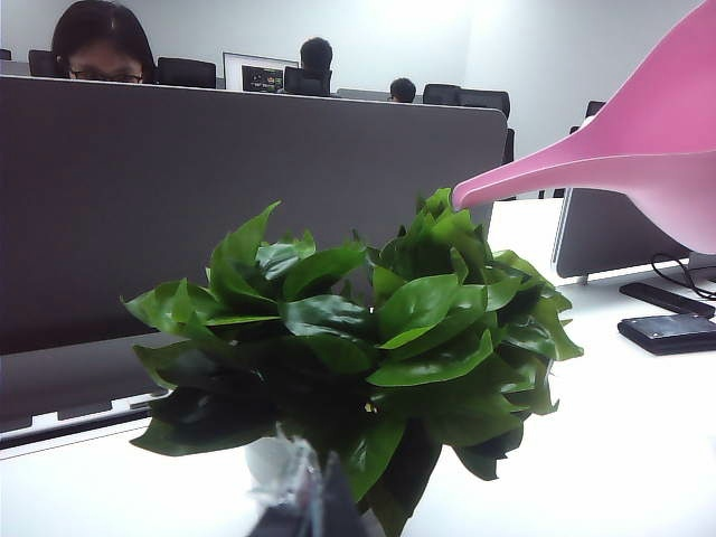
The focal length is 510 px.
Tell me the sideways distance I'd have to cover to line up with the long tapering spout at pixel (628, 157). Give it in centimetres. 18.2cm to the right
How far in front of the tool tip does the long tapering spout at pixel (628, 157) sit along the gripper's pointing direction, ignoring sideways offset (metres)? ~0.275m
